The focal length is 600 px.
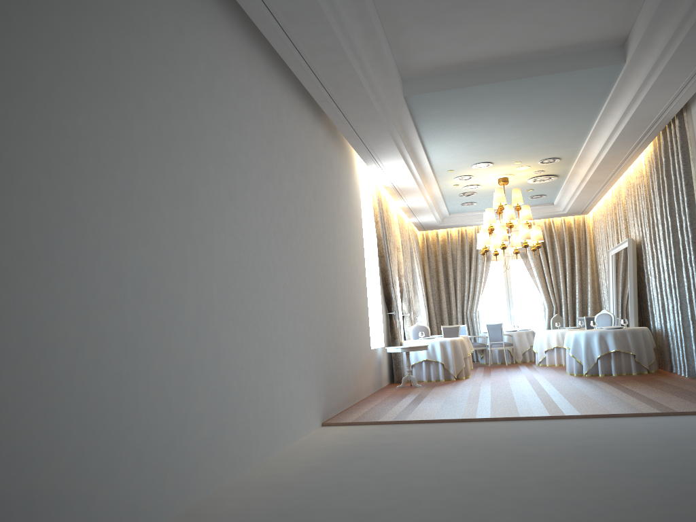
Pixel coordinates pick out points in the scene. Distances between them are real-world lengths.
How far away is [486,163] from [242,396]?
27.8 ft

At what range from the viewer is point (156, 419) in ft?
12.7

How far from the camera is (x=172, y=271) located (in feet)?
13.9

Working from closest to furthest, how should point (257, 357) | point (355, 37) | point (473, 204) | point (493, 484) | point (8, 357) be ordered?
point (8, 357) → point (493, 484) → point (257, 357) → point (355, 37) → point (473, 204)

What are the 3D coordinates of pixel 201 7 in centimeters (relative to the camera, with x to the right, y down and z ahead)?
(-124, -215, 511)

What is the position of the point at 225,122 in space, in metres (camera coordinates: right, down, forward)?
(-1.09, -1.24, 5.40)

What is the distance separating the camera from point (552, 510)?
11.7 feet

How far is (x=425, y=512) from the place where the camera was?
12.1 ft

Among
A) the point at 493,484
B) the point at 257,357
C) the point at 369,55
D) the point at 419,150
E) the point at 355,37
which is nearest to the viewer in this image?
the point at 493,484

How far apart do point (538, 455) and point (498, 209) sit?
28.7 feet

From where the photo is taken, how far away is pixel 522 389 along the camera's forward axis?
9674 millimetres

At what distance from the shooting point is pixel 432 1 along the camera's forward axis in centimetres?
649

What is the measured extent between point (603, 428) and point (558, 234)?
12.6m

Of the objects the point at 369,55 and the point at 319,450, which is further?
the point at 369,55

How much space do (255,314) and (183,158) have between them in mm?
1738

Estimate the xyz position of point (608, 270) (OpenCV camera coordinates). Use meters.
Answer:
(6.19, 0.23, 14.32)

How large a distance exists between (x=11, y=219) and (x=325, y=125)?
258 inches

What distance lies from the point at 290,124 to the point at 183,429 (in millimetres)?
4228

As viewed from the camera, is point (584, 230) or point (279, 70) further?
point (584, 230)

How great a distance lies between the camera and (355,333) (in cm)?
975

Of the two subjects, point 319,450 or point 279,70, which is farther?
point 279,70

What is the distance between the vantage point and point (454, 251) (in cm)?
1859

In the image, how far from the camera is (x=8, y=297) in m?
2.77
